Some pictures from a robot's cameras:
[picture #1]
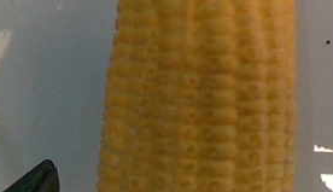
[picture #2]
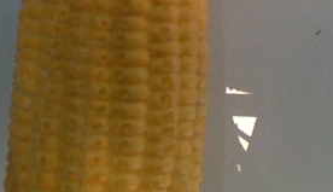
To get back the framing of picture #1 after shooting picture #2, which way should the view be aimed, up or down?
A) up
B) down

A) up

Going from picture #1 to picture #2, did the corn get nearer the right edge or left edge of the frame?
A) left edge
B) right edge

A) left edge

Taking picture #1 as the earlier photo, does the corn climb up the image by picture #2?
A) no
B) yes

B) yes

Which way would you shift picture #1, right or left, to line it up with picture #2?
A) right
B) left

B) left

